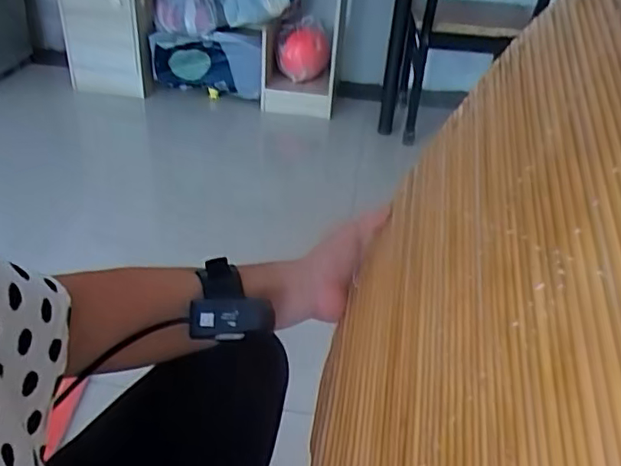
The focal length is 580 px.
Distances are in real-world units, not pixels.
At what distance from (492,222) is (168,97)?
5.518ft

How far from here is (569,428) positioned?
283 millimetres

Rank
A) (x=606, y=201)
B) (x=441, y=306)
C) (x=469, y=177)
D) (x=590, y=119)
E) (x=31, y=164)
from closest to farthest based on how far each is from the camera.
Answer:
(x=606, y=201) → (x=590, y=119) → (x=441, y=306) → (x=469, y=177) → (x=31, y=164)

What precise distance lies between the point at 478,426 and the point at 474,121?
0.29 m

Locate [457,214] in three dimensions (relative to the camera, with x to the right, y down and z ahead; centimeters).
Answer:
(12.1, -1.5, 47.6)

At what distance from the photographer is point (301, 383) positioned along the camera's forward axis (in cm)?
100.2

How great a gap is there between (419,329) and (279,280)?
0.501 feet

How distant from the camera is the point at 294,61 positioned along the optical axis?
1.80m

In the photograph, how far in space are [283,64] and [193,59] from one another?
28.1 cm

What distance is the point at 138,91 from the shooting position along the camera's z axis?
191.6 cm

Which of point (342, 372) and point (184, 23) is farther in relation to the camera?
point (184, 23)

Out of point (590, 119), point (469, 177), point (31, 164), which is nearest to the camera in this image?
point (590, 119)

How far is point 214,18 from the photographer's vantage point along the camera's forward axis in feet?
5.67

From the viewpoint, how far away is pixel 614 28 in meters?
0.40

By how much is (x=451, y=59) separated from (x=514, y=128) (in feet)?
4.18

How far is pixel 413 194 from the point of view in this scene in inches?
22.16

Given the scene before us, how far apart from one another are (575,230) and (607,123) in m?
0.08

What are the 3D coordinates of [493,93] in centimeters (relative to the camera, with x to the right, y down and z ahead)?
(16.5, -12.5, 52.1)

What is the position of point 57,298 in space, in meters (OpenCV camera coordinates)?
(-0.185, 0.048, 0.421)

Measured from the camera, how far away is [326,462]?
472mm

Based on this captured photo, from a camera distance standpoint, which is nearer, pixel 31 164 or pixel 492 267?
pixel 492 267

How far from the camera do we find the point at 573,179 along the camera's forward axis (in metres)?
0.36

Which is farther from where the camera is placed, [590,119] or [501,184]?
[501,184]
